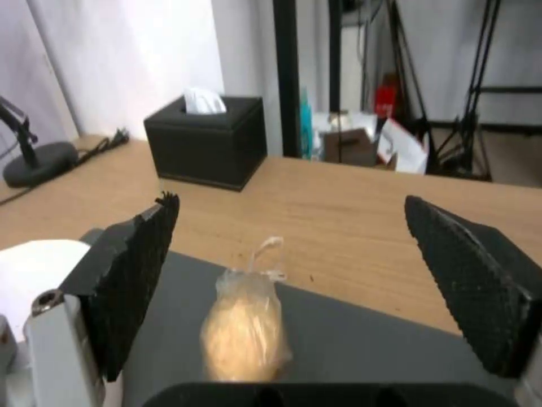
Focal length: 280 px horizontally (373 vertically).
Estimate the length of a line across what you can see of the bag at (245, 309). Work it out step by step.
True span ≈ 6.8 cm
Opposite edges: (209, 312), (281, 308)
Apparent span = √((281 − 209)² + (312 − 308)²) = 72 px
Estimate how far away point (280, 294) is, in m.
0.322
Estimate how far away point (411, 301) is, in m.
0.294
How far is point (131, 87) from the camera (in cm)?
65.7
